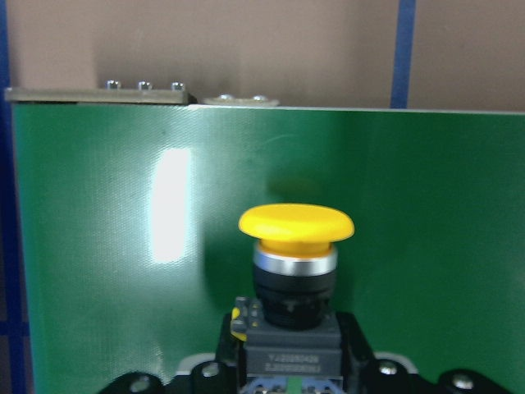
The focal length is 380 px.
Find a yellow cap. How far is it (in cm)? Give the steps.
Position in the image: (298, 230)
Opposite edges: (241, 230), (353, 230)
Span in the image = 353 - 241 = 112 px
Physical span ~ 4.3 cm
Distance = focal length * physical span / span in the image = 380 * 4.3 / 112 = 14.6 cm
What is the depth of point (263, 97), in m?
0.228
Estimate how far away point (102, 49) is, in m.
0.226
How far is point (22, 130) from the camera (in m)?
0.166
